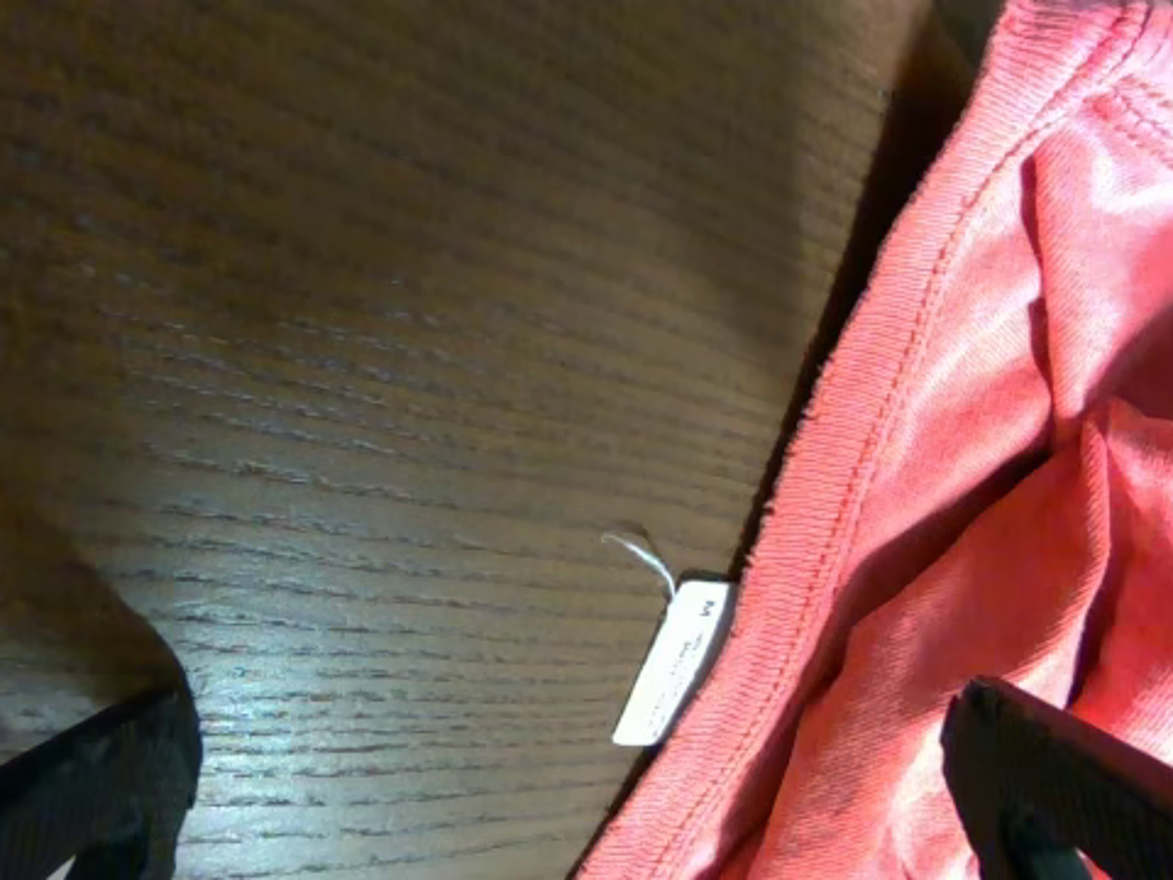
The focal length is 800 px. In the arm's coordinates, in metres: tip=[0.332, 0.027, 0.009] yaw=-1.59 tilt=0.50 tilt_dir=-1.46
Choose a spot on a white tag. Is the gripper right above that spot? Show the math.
White tag: at (697, 607)
Going straight down, the gripper lands at: (484, 617)
Error right in the picture ≈ 0.037 m
Error up in the picture ≈ -0.009 m
Picture right, in the arm's axes = (cos(yaw), sin(yaw)) = (cos(-1.59), sin(-1.59)) = (-0.019, -1.000)
Picture up, in the arm's axes = (-sin(yaw), cos(yaw)) = (1.000, -0.019)
Move = error right · picture right + error up · picture up = 0.037 · (-0.019, -1.000) + (-0.009) · (1.000, -0.019) = (-0.010, -0.037) m
Target = tip + move = (0.332, 0.027) + (-0.010, -0.037) = (0.322, -0.010) m
Length of the move = √((-0.010)² + (-0.037)²) = 0.038 m
Lined up (within 0.02 m)? 0.038 ≥ 0.02, so no
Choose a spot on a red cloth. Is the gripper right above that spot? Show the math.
Red cloth: at (1056, 524)
Going straight down, the gripper lands at: (484, 617)
Error right in the picture ≈ 0.094 m
Error up in the picture ≈ 0.004 m
Picture right, in the arm's axes = (cos(yaw), sin(yaw)) = (cos(-1.59), sin(-1.59)) = (-0.019, -1.000)
Picture up, in the arm's axes = (-sin(yaw), cos(yaw)) = (1.000, -0.019)
Move = error right · picture right + error up · picture up = 0.094 · (-0.019, -1.000) + 0.004 · (1.000, -0.019) = (0.002, -0.094) m
Target = tip + move = (0.332, 0.027) + (0.002, -0.094) = (0.334, -0.067) m
Length of the move = √(0.002² + (-0.094)²) = 0.094 m
Lined up (within 0.02 m)? 0.094 ≥ 0.02, so no
